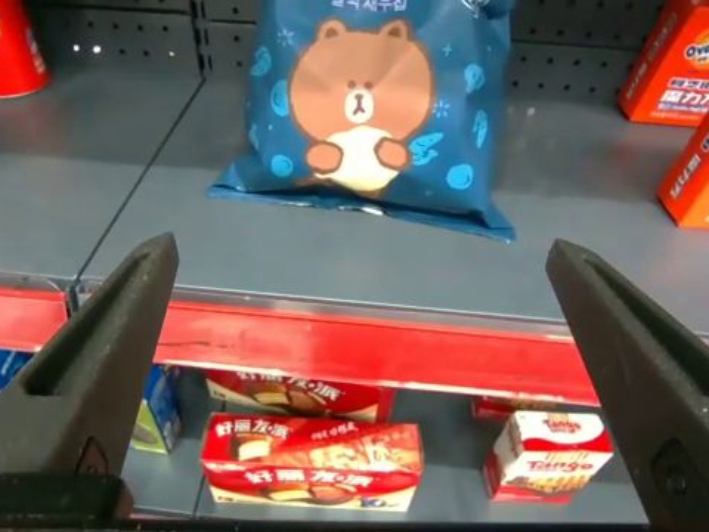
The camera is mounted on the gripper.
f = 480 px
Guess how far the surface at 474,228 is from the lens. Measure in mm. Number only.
329

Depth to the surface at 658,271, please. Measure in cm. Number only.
31.4

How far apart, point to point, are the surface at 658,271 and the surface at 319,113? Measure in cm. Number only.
23.5

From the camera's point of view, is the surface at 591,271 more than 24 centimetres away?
no

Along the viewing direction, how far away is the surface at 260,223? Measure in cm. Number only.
32.4

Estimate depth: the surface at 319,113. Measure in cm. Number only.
29.1

